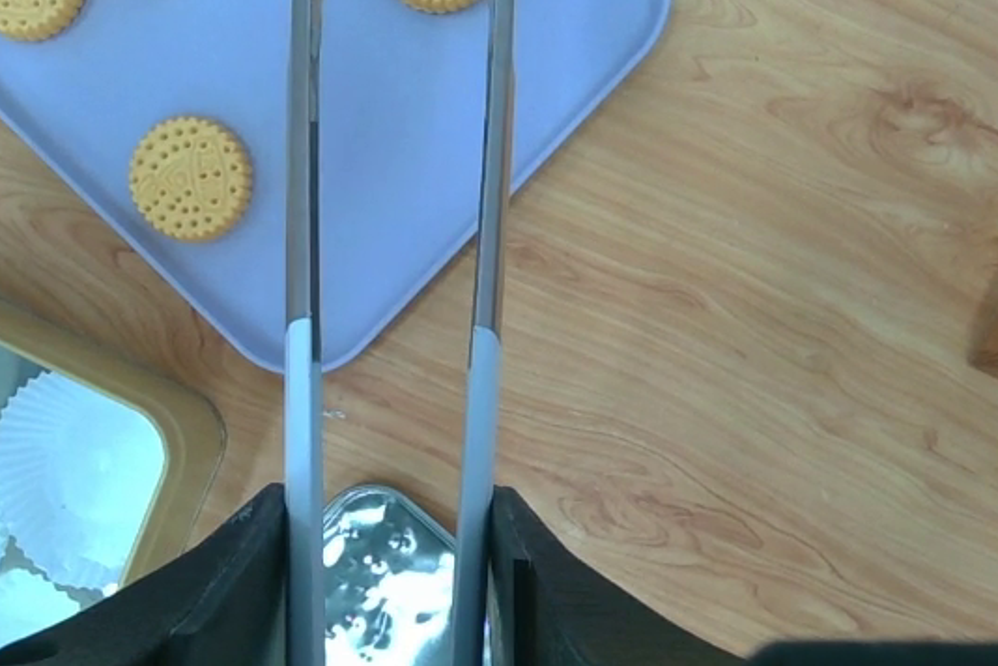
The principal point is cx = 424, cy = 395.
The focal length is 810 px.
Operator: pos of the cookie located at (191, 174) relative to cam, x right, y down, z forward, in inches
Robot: (-3.6, -3.4, 12.3)
